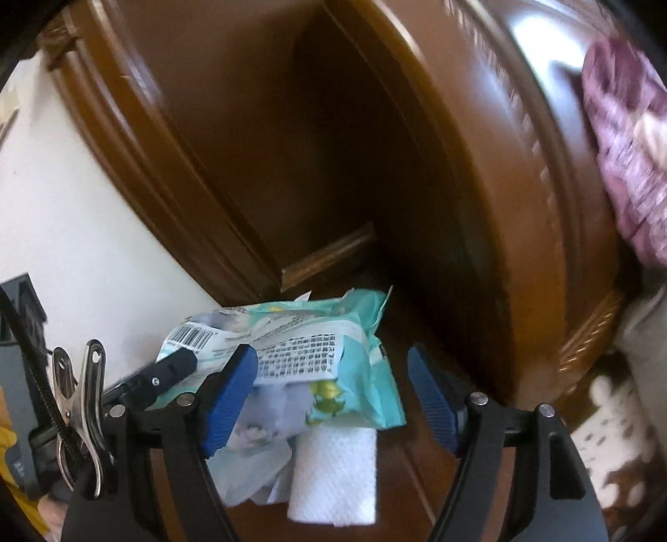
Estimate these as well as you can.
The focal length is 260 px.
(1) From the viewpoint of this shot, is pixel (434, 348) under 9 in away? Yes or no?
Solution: yes
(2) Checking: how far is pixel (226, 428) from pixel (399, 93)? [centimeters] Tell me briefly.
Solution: The real-world distance between pixel (226, 428) and pixel (399, 93) is approximately 14.9 cm.
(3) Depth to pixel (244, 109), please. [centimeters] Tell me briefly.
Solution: The depth of pixel (244, 109) is 14.8 cm.
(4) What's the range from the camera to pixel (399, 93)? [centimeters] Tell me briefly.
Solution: Pixel (399, 93) lies at roughly 8.6 cm from the camera.
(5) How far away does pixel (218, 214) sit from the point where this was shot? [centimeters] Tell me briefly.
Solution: Along the camera's viewing axis, pixel (218, 214) is 18.5 cm out.
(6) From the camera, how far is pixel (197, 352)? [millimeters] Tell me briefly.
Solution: Relative to the camera, pixel (197, 352) sits at a depth of 156 mm.
